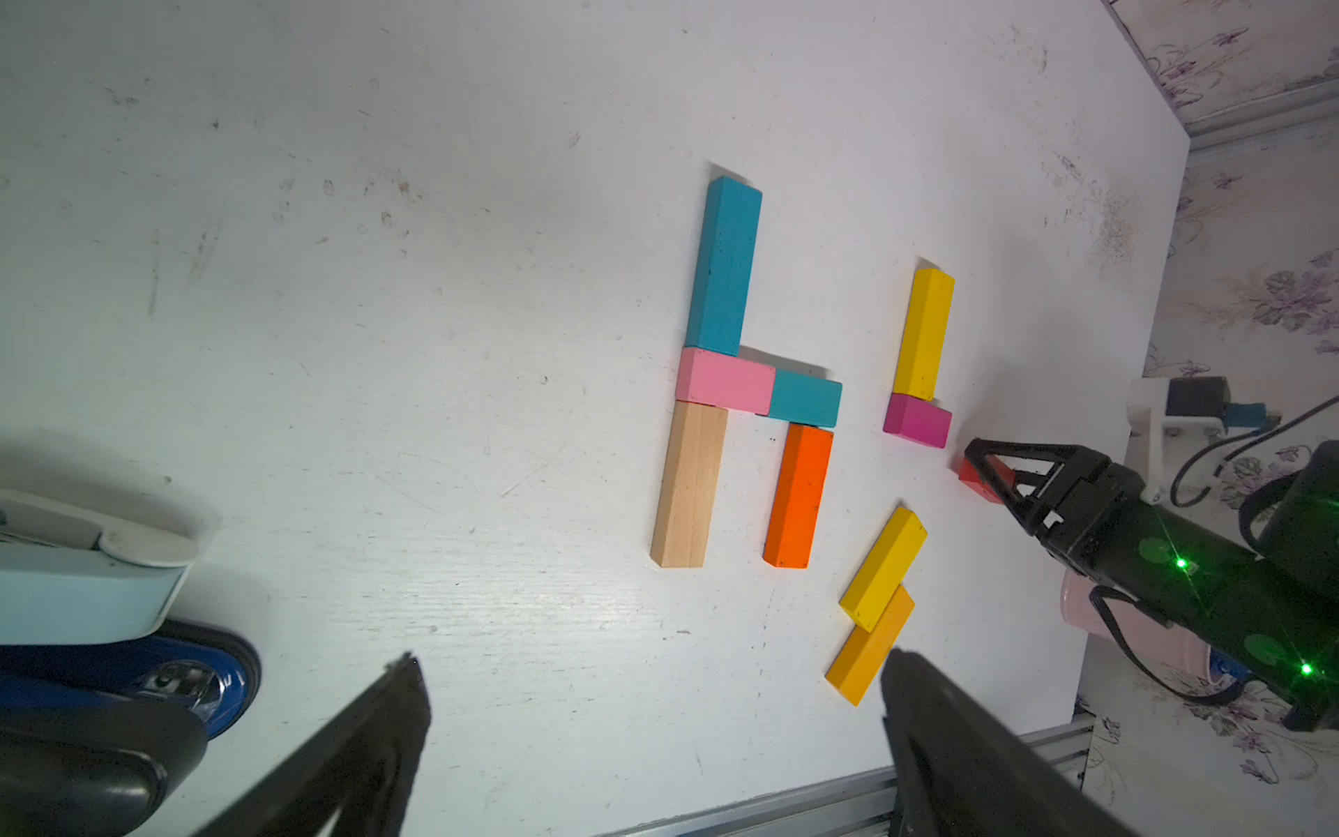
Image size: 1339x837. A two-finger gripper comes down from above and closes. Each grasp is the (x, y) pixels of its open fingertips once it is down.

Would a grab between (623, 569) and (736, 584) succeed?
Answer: No

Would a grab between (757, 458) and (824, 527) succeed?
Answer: Yes

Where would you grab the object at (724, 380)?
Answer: [[750, 331], [754, 446]]

